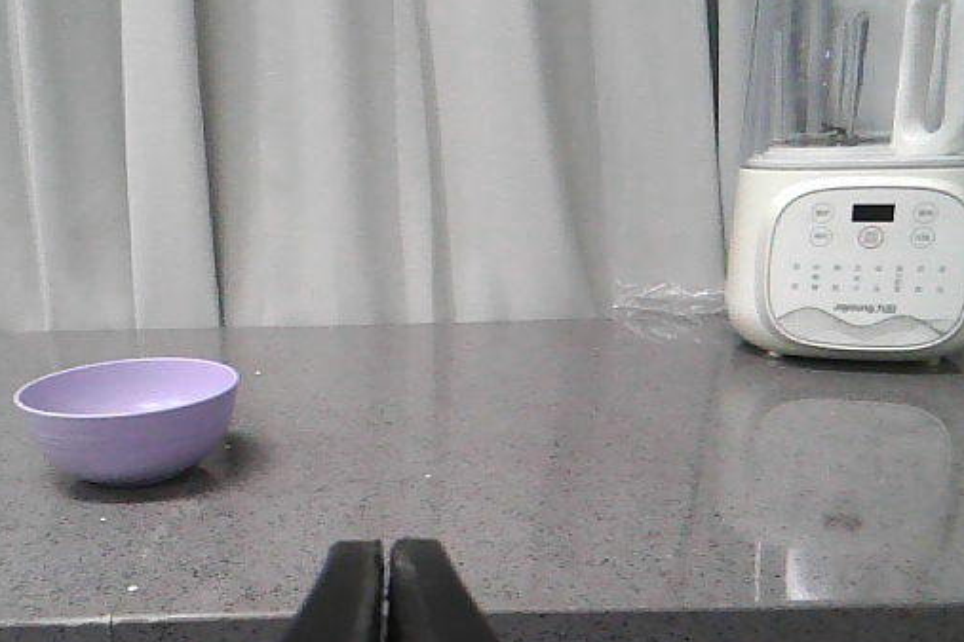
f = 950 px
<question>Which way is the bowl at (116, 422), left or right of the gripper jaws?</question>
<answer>Left, no doubt.</answer>
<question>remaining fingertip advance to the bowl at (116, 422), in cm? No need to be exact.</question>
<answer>That'd be 38 centimetres.</answer>
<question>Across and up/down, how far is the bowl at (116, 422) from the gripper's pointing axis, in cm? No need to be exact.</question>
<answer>It's 15 centimetres left and 14 centimetres down in the gripper's frame.</answer>
